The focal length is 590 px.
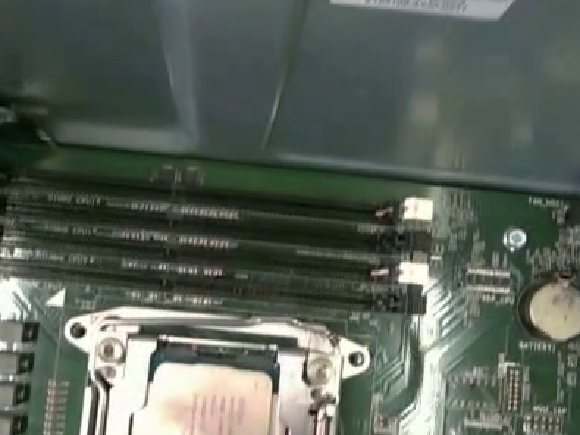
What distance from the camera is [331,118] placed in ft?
0.539

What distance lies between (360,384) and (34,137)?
0.141m

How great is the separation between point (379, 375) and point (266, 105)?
99mm

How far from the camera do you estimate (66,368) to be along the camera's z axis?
18.4 cm

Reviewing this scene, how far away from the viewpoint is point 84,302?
0.621 feet

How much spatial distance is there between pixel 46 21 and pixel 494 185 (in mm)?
155

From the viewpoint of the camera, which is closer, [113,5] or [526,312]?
[113,5]

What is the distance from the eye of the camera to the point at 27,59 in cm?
14.3

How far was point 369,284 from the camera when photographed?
0.656 ft

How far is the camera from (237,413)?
0.181m

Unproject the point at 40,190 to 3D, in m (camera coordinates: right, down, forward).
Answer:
(-0.085, -0.009, 0.192)

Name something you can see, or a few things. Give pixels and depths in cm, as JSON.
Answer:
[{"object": "green motherboard", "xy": [463, 410], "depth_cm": 19.9}]

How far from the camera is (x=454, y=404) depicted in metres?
0.199

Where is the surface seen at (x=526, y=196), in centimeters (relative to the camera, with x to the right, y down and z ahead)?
(8.3, -0.7, 21.6)

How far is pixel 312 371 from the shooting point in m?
0.189

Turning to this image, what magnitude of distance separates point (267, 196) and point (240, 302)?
37 mm

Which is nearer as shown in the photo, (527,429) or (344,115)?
(344,115)
